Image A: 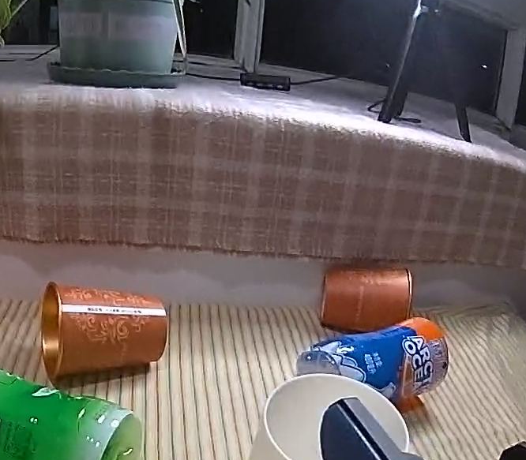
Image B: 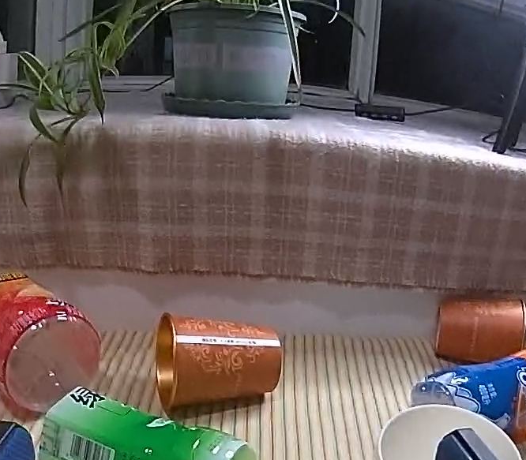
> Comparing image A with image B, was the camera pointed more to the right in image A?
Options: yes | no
yes
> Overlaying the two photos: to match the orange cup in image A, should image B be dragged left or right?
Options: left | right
left
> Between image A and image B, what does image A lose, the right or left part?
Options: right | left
left
